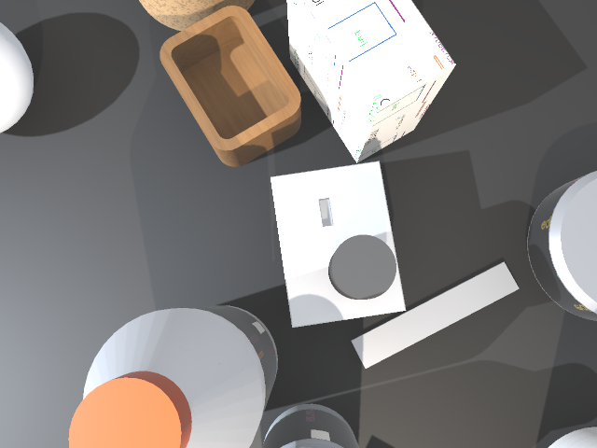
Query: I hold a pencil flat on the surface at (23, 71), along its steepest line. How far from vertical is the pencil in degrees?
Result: 0 degrees
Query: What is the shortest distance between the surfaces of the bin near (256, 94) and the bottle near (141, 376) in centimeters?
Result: 8.4 cm
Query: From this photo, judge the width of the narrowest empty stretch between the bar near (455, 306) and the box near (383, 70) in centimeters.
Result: 9.3 cm
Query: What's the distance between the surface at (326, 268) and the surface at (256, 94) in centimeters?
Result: 12.6 cm
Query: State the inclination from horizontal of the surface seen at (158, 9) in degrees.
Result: 86 degrees
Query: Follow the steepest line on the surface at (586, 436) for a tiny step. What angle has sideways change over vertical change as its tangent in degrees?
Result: 2 degrees
